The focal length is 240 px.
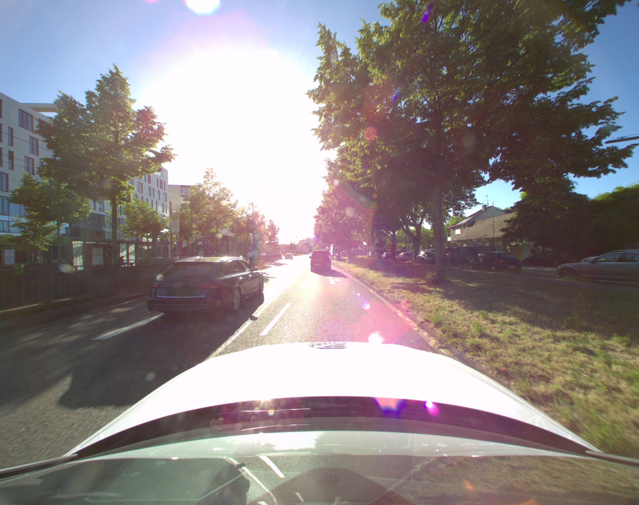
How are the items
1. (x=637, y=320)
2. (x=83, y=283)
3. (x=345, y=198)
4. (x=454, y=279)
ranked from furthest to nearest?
(x=345, y=198), (x=454, y=279), (x=83, y=283), (x=637, y=320)

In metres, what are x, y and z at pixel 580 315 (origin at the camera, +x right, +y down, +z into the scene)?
(5.18, 1.29, 4.83)

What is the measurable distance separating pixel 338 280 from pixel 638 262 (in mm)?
12104

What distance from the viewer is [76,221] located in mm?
18880

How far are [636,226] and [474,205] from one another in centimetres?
1168

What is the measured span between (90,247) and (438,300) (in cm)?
2740

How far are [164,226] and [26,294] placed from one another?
2623cm

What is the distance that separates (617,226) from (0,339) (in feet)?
108

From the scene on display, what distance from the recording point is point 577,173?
7729 millimetres

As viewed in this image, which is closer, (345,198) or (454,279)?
(454,279)

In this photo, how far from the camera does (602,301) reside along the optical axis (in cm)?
589

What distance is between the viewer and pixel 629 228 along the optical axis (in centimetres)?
1861

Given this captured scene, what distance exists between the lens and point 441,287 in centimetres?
909

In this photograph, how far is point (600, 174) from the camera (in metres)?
6.75

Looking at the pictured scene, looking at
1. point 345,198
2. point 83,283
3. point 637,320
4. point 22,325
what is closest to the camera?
point 637,320

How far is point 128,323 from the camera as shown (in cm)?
539

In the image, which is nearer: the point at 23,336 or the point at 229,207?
the point at 23,336

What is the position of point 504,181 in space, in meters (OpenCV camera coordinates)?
(5.22, -2.01, 6.94)

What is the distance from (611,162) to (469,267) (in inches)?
502

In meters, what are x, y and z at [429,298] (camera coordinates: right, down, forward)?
(3.09, 1.39, 7.01)

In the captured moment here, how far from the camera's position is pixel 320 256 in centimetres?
1938

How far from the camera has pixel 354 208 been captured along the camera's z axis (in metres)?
18.1

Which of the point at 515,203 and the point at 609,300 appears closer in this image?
the point at 609,300
